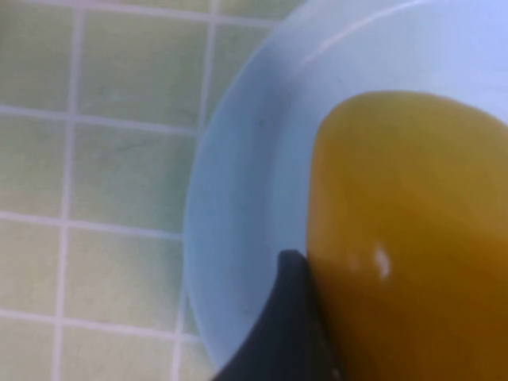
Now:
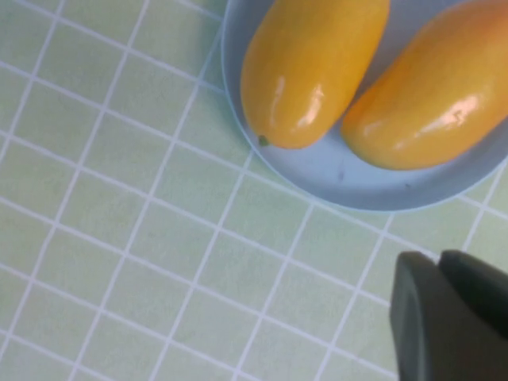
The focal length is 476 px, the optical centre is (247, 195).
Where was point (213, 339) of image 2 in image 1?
out of view
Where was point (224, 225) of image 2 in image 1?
out of view
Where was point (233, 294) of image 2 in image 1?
out of view
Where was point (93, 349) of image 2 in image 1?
out of view
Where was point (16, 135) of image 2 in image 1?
out of view
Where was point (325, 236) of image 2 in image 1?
out of view
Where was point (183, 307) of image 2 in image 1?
out of view
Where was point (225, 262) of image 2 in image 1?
out of view
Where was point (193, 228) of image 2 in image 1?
out of view
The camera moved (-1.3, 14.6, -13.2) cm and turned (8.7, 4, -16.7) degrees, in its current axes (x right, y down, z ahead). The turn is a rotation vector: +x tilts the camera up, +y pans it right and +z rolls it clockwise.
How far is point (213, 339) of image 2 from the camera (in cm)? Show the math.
Match in image 1: out of view, so can't triangulate
Depth by eye ~ 31.5 cm
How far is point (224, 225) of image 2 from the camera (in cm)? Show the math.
Match in image 1: out of view, so can't triangulate
Depth by eye ~ 31.2 cm
